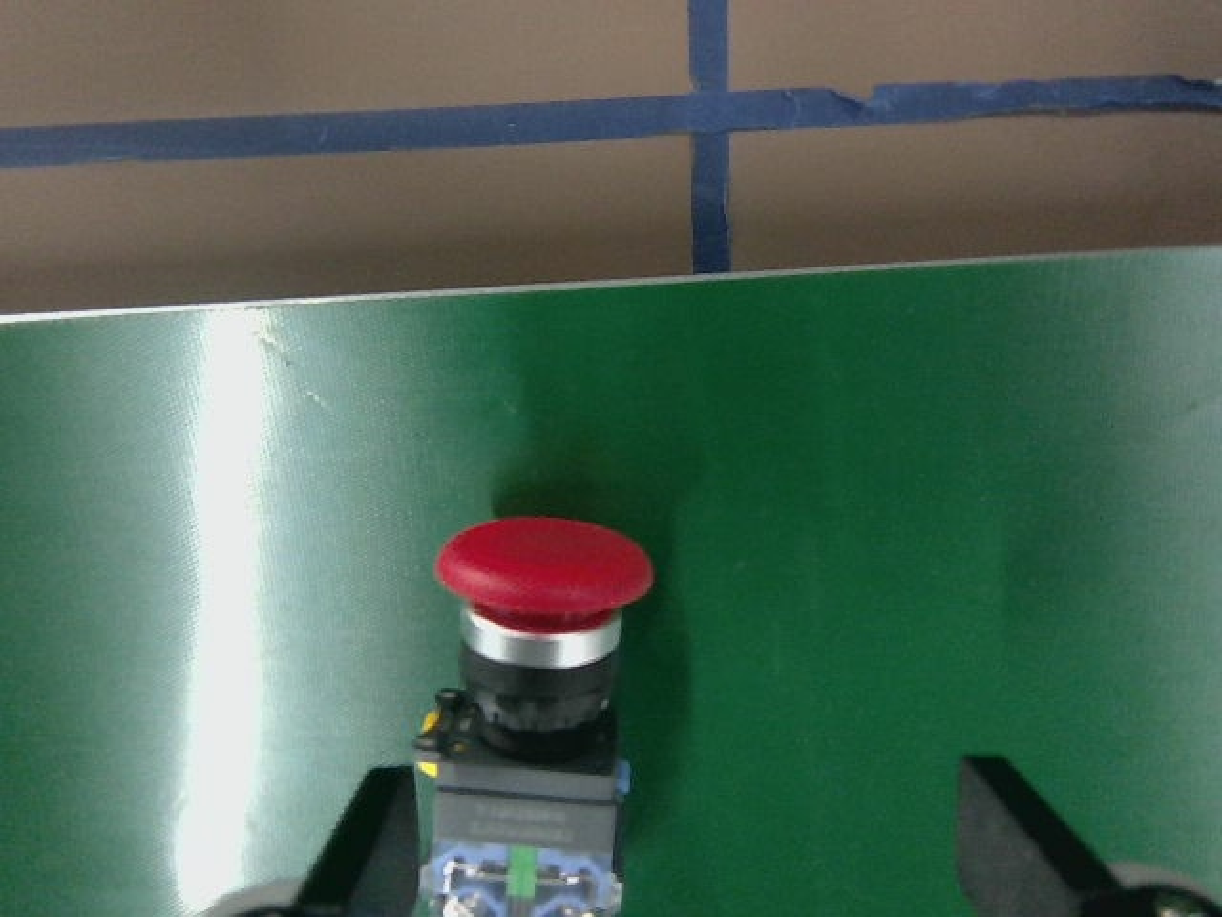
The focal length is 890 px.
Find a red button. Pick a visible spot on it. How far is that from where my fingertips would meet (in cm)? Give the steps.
Where the fingertips would meet: at (680, 778), depth: about 16.0 cm
Red button: at (541, 574), depth: about 15.4 cm
Forward = object depth - fingertip depth = 15.4 - 16.0 = -0.6 cm
Right of the fingertips: about -2.5 cm
Down from the fingertips: about -3.8 cm
Straight-line distance = sqrt(forward^2 + right^2 + down^2) = sqrt((-0.6)^2 + (-2.5)^2 + (-3.8)^2) = 4.6 cm
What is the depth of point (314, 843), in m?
0.191
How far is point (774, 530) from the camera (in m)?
0.178
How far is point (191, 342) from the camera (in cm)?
17.3
